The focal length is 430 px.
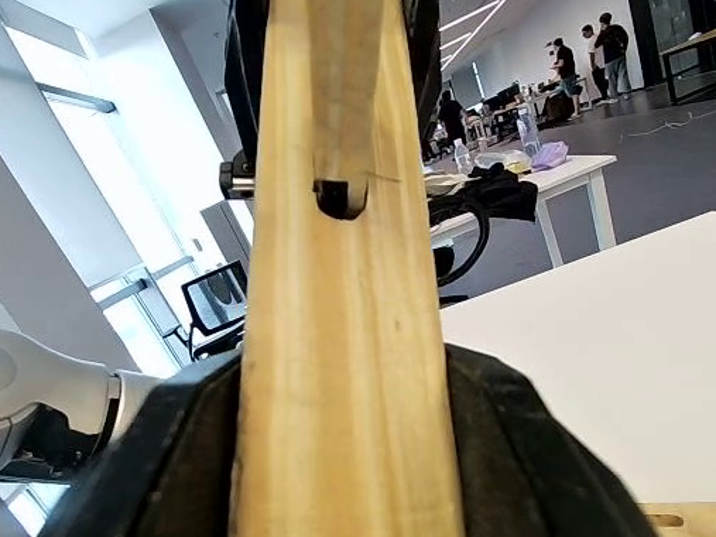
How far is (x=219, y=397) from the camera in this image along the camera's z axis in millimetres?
72

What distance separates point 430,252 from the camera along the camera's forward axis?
92mm

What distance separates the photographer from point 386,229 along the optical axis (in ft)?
0.297

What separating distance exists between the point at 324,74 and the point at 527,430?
2.60 inches

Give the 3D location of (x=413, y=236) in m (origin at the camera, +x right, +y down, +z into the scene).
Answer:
(0.012, -0.006, 0.092)

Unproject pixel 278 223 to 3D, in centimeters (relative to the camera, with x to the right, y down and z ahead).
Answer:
(-1.6, -0.9, 8.9)

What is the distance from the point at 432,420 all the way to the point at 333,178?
0.051 meters

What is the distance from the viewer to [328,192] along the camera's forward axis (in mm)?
90

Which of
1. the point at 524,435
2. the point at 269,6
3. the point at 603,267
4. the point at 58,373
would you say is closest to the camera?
the point at 524,435

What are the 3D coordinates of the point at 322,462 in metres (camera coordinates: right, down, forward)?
(-0.006, 0.033, 0.070)

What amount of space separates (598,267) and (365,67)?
2.440 feet

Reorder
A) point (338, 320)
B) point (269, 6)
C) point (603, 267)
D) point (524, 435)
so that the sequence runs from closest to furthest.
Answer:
point (524, 435), point (338, 320), point (269, 6), point (603, 267)

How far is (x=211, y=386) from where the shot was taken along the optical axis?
0.071 metres

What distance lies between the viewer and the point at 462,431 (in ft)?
0.245

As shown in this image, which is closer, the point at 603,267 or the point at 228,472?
the point at 228,472

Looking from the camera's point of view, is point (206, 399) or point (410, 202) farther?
point (410, 202)

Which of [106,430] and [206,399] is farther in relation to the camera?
[106,430]

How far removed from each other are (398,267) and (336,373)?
2.5 cm

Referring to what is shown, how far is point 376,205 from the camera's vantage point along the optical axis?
0.302 ft

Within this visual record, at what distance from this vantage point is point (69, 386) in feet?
0.858

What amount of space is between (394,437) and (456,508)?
0.052 feet

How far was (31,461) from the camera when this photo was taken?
0.815ft

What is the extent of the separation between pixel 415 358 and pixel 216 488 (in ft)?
0.135
